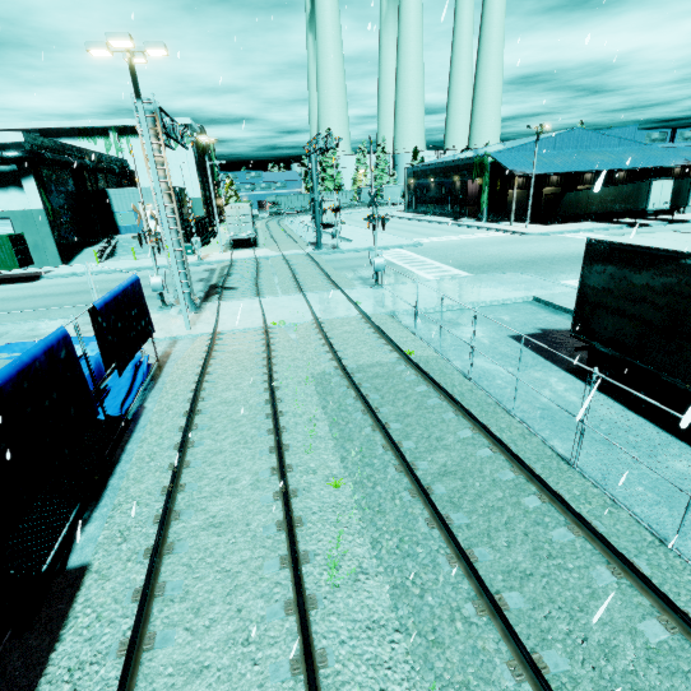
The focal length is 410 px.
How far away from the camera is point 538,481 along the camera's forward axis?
7253 millimetres

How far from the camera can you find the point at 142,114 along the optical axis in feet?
48.0

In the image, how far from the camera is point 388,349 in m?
13.9

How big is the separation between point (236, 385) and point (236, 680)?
8.15 meters

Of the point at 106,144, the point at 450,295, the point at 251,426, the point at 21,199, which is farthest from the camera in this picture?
the point at 106,144

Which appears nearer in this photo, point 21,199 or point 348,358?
point 348,358

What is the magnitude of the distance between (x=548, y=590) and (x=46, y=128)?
250 feet

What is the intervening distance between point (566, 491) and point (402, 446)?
3123 mm

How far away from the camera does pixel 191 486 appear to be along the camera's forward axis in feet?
25.5

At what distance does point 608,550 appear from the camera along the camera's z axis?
5.84m

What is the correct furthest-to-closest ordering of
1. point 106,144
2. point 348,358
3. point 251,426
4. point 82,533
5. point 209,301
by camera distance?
point 106,144
point 209,301
point 348,358
point 251,426
point 82,533

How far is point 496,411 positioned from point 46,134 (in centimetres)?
7351

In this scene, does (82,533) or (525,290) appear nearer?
(82,533)

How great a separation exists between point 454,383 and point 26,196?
41.0 m

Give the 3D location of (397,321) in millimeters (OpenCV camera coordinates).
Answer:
(2179, -964, 17303)

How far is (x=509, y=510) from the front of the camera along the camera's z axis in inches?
269

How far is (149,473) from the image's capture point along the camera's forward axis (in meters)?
8.31

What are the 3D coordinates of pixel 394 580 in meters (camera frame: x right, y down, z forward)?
(0.72, 3.44, 5.78)

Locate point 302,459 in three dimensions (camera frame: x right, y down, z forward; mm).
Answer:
(-895, 2407, 8443)

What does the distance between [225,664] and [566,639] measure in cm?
417

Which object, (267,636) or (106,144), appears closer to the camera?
(267,636)

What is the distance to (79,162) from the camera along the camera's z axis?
138 feet

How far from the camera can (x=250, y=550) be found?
20.7 feet
